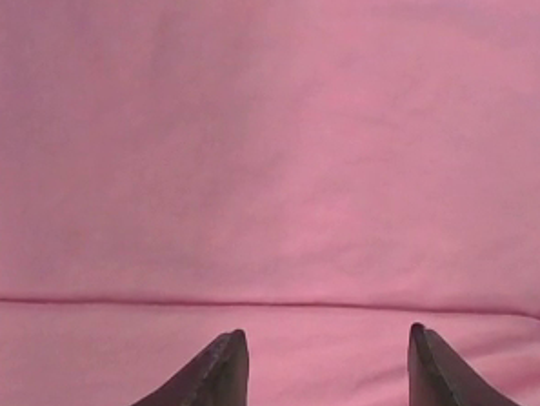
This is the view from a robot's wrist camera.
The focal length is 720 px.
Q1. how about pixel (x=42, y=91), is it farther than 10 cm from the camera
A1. yes

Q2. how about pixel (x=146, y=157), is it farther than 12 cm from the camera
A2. yes

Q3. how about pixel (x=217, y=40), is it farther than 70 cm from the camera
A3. no

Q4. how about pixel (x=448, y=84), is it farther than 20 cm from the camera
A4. yes

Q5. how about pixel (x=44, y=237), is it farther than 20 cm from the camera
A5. yes

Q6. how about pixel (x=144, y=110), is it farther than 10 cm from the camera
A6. yes

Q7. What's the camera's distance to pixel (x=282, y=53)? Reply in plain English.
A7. The camera is 29 cm from pixel (x=282, y=53).

